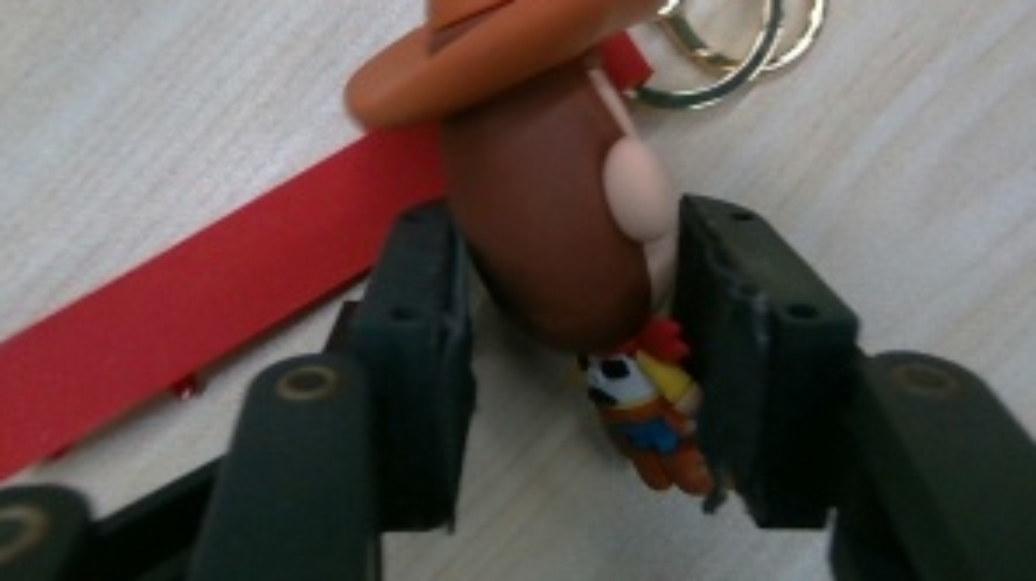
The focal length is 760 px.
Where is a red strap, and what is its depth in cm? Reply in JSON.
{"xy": [288, 246], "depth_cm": 10.5}
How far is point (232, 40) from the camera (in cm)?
11.1
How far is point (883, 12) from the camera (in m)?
0.109
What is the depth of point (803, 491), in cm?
7.2
